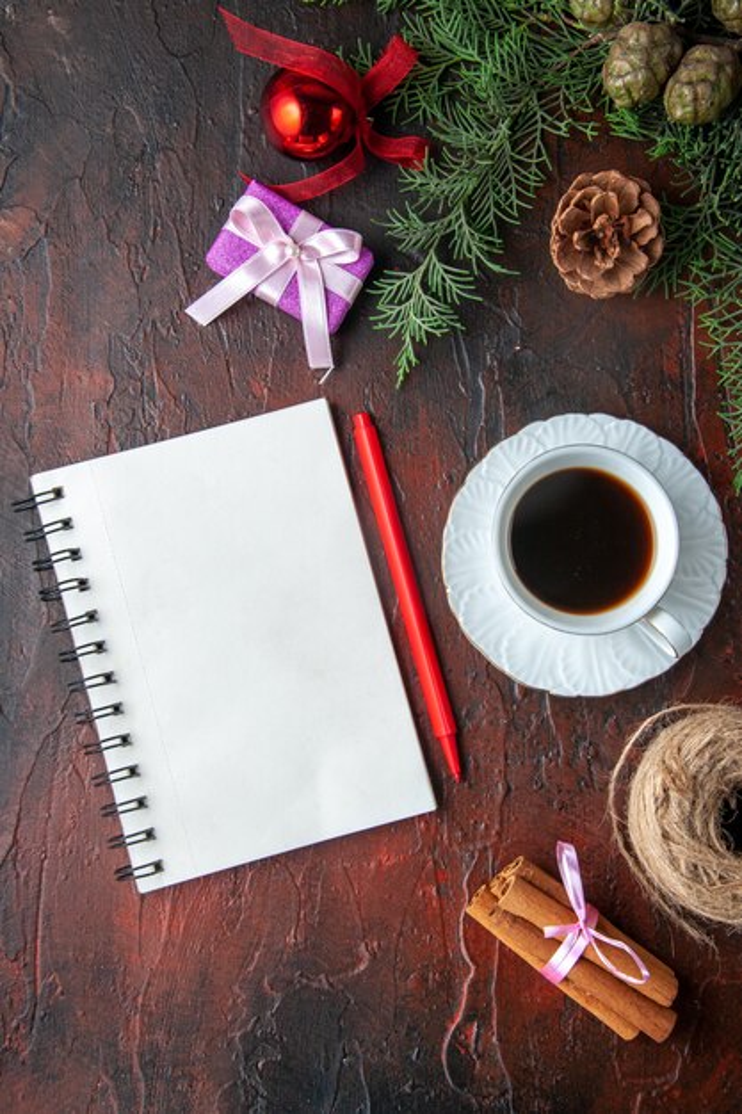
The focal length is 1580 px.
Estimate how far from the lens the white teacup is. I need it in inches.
22.1
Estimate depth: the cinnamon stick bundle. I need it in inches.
22.5
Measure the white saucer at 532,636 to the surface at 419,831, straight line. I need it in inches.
3.4
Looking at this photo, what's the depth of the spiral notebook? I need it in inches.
23.4
